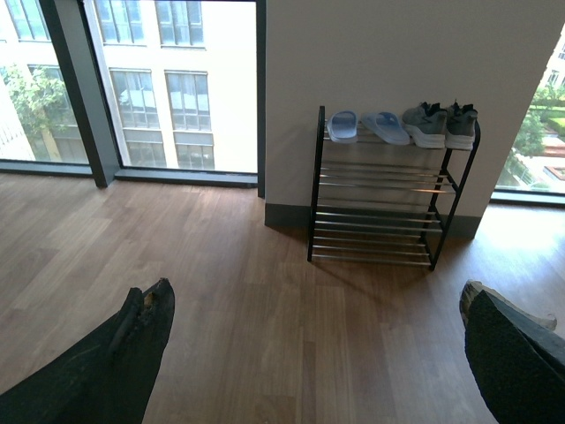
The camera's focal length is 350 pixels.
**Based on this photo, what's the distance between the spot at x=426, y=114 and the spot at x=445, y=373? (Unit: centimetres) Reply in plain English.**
From the spot at x=426, y=114 to the spot at x=445, y=373 it is 71.0cm.

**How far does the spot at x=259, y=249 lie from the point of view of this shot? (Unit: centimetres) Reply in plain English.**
The spot at x=259, y=249 lies at roughly 132.4cm from the camera.

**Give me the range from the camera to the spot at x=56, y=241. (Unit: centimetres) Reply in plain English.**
The spot at x=56, y=241 sits 138.9cm from the camera.

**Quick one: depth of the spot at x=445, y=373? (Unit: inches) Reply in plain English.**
The depth of the spot at x=445, y=373 is 35.3in.

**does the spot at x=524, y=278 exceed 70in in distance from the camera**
nope

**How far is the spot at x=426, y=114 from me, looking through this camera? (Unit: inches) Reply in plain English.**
Along the camera's viewing axis, the spot at x=426, y=114 is 40.2in out.

